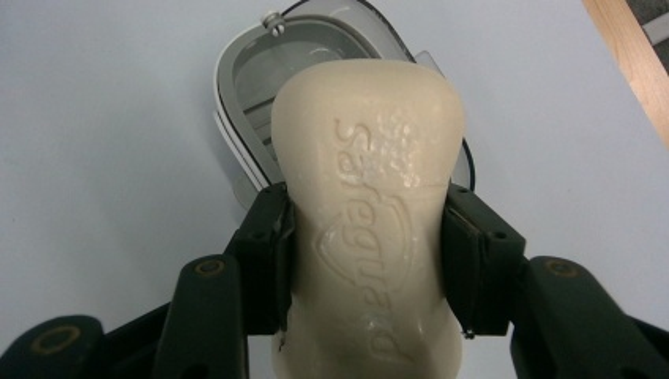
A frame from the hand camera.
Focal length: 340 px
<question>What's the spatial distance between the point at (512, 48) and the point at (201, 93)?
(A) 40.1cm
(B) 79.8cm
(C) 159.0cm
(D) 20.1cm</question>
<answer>D</answer>
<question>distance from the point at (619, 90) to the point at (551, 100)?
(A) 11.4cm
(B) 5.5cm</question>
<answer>B</answer>
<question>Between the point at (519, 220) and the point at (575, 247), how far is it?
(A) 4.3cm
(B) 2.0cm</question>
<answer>A</answer>
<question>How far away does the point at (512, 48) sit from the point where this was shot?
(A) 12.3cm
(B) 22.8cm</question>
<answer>B</answer>
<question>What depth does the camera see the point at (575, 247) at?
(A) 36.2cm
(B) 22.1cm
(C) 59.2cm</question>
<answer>B</answer>
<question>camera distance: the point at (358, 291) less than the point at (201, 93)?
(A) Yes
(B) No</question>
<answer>A</answer>
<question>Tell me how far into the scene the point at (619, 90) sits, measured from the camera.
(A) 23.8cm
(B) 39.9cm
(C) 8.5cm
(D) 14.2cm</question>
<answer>A</answer>
